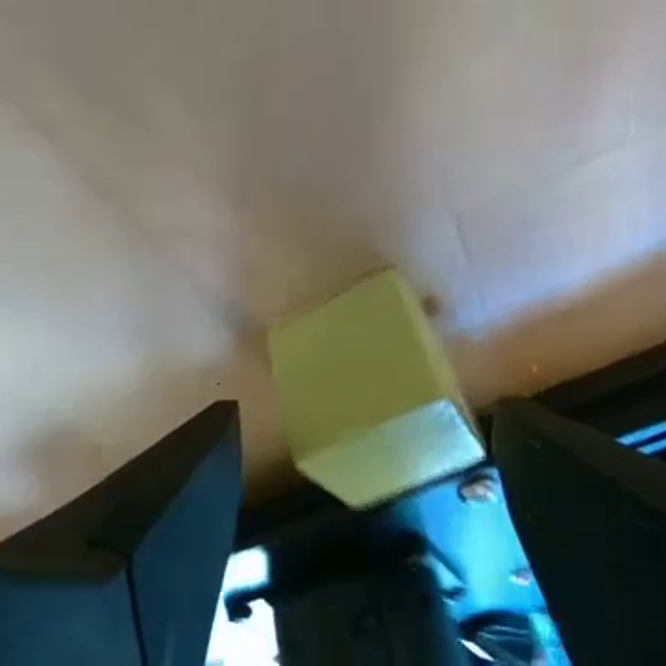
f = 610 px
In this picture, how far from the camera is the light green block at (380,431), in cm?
10.1 centimeters
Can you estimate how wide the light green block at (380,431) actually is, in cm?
3.0 centimeters
